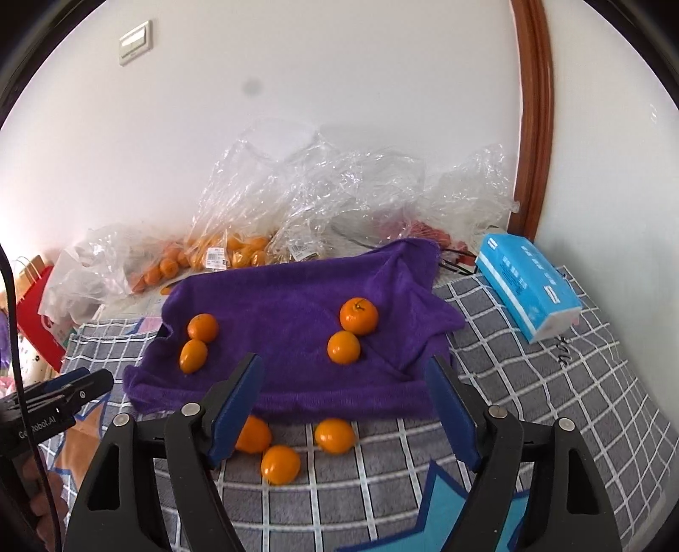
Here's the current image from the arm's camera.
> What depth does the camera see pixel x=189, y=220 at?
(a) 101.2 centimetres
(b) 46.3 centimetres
b
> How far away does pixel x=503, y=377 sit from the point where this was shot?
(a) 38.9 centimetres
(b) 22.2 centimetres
b
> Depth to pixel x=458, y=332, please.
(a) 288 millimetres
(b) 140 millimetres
a
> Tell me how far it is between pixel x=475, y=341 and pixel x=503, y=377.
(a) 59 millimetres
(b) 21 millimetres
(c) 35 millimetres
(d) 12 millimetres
a
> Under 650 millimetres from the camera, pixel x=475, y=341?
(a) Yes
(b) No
a
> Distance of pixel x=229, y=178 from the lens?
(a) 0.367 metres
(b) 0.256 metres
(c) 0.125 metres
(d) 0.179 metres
a
